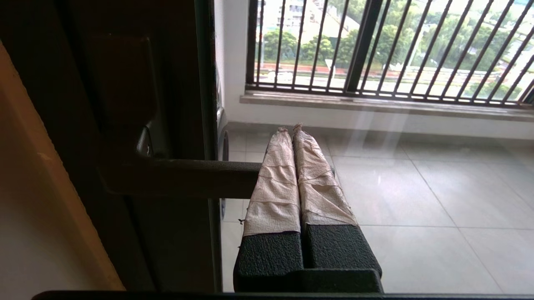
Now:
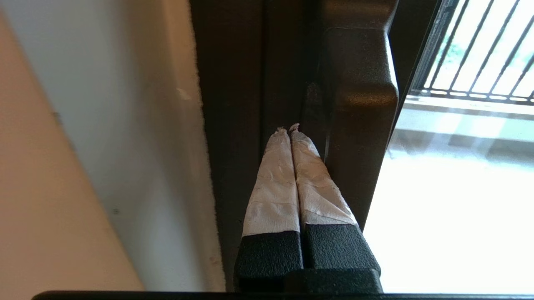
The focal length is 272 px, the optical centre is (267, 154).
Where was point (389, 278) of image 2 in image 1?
hidden
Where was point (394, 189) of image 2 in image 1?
[359, 196]
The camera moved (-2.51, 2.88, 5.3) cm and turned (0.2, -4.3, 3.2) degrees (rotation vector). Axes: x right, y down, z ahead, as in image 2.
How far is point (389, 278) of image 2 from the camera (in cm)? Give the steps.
Same point in image 1: hidden, so can't triangulate
Depth by eye ~ 108.3 cm
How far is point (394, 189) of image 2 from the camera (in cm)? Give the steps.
Same point in image 1: (359, 196)
Lens distortion: small
With the camera's turn undone = (359, 196) rotated by (-0.2, 4.3, -3.2) degrees = (385, 192)
Disparity in x = 385 - 394 = -9 px, too small to triangulate
Depth by eye ~ 145.5 cm
